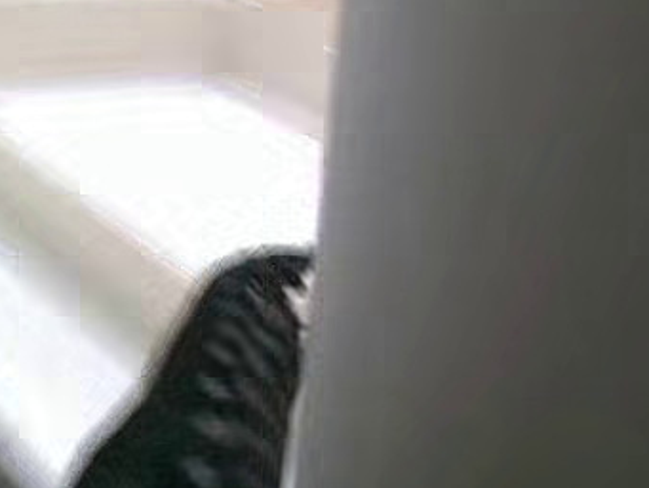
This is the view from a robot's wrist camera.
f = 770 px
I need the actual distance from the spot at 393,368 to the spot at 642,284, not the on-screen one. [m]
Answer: Somewhere around 0.021 m.
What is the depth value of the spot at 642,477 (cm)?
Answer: It's roughly 5.5 cm from the lens.
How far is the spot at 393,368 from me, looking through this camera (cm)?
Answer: 6.1 cm from the camera.
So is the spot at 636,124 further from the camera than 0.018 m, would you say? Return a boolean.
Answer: True
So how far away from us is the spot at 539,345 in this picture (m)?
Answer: Approximately 0.053 m.
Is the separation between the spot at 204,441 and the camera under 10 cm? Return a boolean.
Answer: True
